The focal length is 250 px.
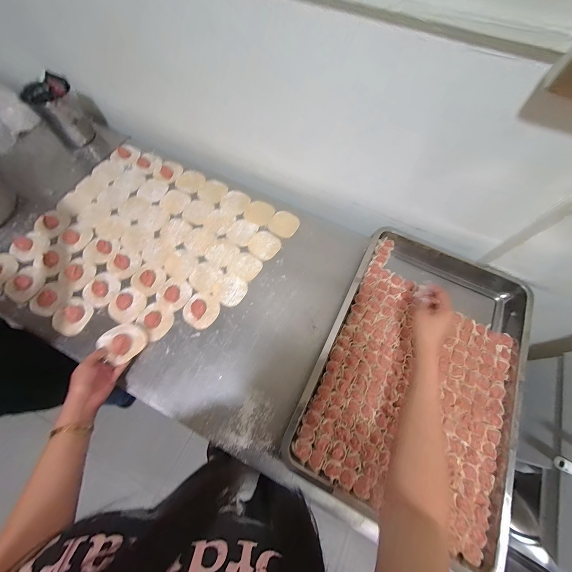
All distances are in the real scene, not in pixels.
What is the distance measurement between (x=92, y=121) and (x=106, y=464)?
4.291 feet

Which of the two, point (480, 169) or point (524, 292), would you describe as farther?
point (524, 292)

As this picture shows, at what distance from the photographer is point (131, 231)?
664 millimetres

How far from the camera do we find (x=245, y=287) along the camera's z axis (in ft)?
2.019

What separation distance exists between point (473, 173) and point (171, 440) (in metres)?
1.451

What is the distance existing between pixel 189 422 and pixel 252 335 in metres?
0.211

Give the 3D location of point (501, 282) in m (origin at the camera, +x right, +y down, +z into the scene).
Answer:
(0.551, -0.009, 0.636)

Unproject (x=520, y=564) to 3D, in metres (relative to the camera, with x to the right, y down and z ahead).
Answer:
(0.729, 0.867, 0.774)

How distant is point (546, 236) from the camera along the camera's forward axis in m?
0.488

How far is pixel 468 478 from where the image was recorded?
0.446 m

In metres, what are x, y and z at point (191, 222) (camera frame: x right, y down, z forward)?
(-0.261, -0.176, 0.684)

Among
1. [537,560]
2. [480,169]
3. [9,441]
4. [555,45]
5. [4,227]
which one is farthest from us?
[9,441]

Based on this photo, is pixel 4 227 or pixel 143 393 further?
pixel 4 227

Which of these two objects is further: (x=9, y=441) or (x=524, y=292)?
(x=9, y=441)

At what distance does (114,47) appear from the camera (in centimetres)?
61.6

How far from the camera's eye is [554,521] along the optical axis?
494 mm

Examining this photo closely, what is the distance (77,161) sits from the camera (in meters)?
0.758

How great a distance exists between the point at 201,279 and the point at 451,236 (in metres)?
0.634

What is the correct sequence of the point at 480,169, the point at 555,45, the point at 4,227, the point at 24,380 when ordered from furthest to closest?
the point at 4,227, the point at 24,380, the point at 480,169, the point at 555,45

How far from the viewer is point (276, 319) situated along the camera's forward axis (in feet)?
1.923

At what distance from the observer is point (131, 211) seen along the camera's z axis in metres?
0.696

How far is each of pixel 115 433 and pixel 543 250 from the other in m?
1.585

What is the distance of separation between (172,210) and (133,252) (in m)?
0.158
